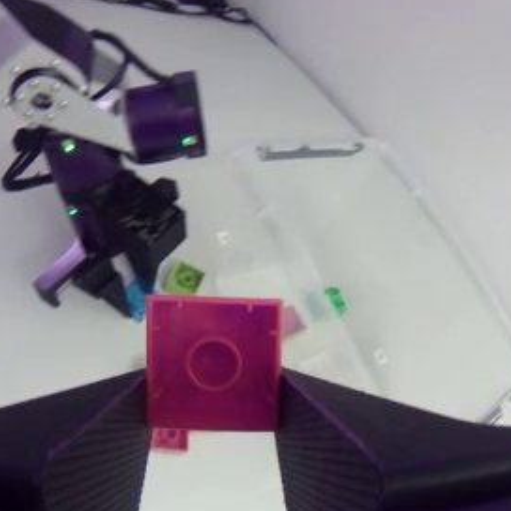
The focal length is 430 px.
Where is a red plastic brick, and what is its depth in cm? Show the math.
Position in the image: (211, 335)
Endpoints: (214, 297), (214, 429)
Size in the image = 429 - 297 = 132 px
Real size ≈ 3.1 cm
Distance = focal length × real size / size in the image = 430 × 3.1 / 132 = 10.1 cm
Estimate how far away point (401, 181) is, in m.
0.393
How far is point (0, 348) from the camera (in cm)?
36.3
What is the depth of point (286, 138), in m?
0.660
